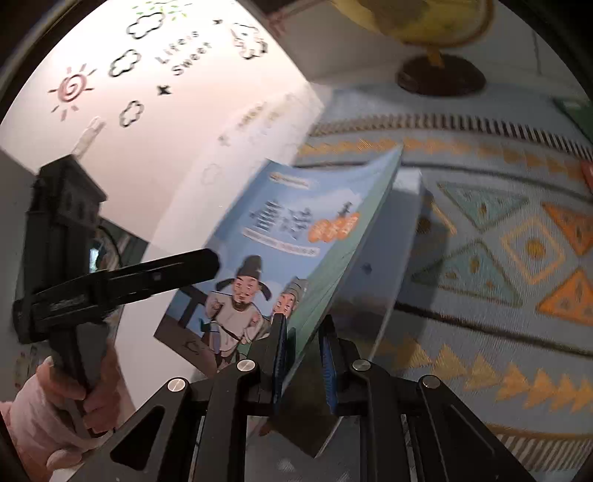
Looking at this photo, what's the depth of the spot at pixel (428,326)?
around 13 centimeters
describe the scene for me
A black gripper is at a thin book with cartoon figures in old-style hats on its cover. Behind it is a blue-grey cloth with triangle and diamond patterns, with part of a globe at the top. On the left, a hand in a pink sleeve is next to another black device, and a white surface above has doodles of a sun and clouds.
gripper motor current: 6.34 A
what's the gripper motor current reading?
The gripper motor current reads 6.34 A.
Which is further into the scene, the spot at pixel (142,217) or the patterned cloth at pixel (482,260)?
the spot at pixel (142,217)
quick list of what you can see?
book, black gripper, patterned cloth, globe, hand, white surface with doodles
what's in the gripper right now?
The gripper has a thin illustrated book between its black jaws.
